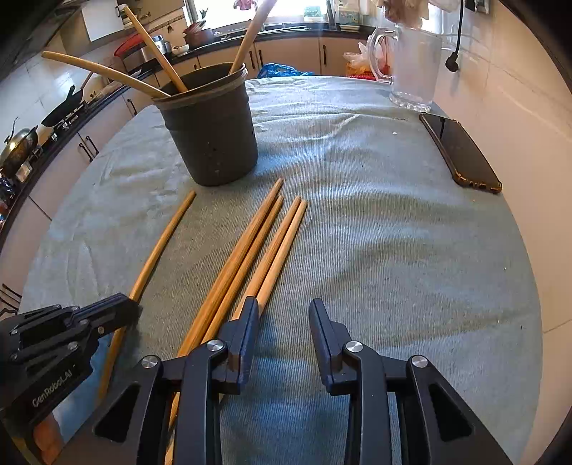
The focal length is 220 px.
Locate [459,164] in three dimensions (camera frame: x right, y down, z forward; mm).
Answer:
(206, -95, 178)

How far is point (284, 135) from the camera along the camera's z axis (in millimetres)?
233

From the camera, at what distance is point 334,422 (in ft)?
0.306

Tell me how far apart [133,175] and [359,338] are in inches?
12.54

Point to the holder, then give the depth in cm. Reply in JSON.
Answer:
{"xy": [214, 136], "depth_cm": 15.3}

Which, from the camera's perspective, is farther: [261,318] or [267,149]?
[267,149]

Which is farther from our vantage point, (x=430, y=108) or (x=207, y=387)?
(x=430, y=108)

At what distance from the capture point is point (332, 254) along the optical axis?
150 mm

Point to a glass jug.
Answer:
(411,71)

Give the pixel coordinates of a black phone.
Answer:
(461, 153)

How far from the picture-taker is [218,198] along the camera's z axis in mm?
190

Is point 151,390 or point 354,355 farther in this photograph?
point 354,355

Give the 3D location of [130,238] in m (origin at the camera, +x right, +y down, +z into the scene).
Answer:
(-0.150, -0.009, 0.181)

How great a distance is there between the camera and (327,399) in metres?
0.102

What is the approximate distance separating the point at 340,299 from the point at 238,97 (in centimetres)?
16.5

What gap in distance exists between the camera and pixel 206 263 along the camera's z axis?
157 millimetres

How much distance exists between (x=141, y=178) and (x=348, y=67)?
1.104 metres

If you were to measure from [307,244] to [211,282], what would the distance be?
0.243ft

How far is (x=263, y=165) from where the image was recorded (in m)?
0.207

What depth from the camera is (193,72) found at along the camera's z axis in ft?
0.483
